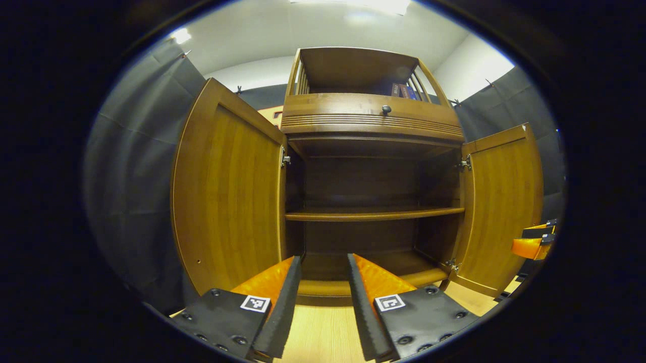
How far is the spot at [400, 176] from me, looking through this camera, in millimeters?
Roughly 733 mm

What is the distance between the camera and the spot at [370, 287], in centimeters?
Roughly 8.2 cm

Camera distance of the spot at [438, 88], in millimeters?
Roughly 407 mm

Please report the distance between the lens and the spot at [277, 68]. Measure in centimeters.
Roughly 116.6 cm

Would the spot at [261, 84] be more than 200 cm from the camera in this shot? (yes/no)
No

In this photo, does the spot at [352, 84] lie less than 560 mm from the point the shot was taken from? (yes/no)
No

